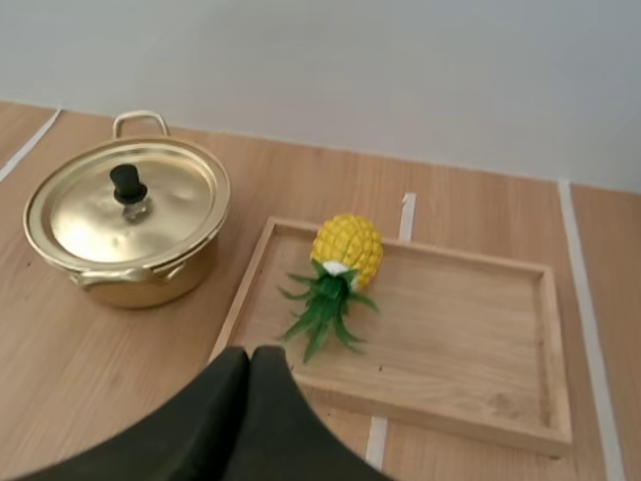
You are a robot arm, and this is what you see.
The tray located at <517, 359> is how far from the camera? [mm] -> 405 millimetres
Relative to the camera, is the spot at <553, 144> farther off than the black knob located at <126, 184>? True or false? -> true
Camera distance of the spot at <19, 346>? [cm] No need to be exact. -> 41 centimetres
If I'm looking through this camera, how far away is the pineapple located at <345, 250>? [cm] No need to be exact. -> 41 centimetres
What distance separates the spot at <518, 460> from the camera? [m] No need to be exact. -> 0.36 metres
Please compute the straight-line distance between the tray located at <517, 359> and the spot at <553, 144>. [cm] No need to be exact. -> 25 centimetres
